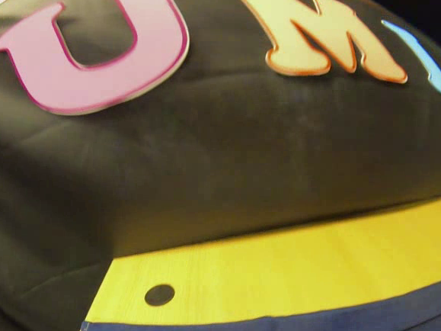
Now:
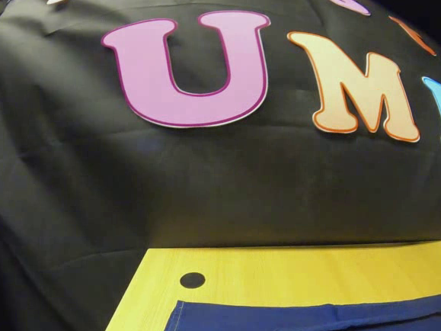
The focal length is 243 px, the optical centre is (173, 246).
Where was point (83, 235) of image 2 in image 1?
[45, 255]
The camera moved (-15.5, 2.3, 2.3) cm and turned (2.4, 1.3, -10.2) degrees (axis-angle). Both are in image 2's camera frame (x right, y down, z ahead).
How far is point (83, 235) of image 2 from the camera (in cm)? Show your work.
Match in image 1: (45, 255)
Lens distortion: too large to triangulate
Depth by eye ≈ 62.1 cm
